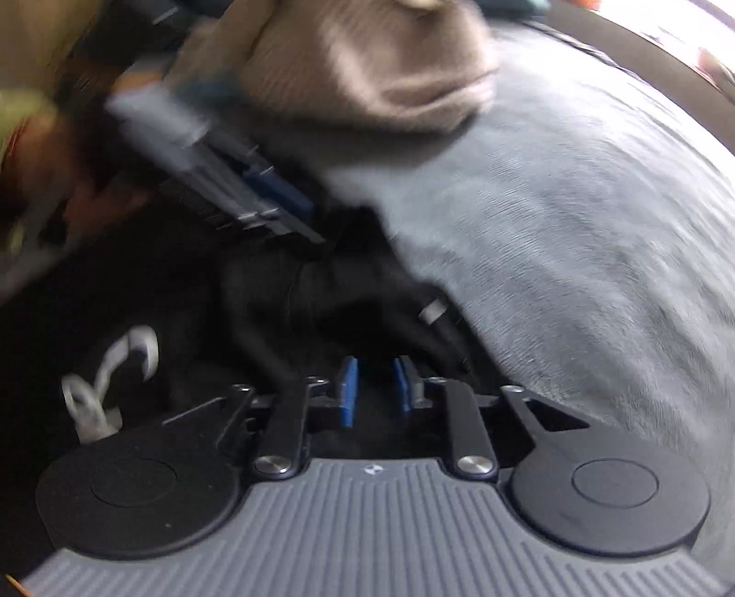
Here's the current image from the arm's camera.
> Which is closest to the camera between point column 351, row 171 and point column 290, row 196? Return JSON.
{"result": "point column 290, row 196"}
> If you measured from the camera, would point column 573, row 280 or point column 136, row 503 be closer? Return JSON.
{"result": "point column 136, row 503"}
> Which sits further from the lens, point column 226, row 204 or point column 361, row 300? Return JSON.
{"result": "point column 361, row 300"}
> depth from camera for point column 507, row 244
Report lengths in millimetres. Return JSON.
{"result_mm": 276}
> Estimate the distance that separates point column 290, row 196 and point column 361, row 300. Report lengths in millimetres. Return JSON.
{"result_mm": 85}
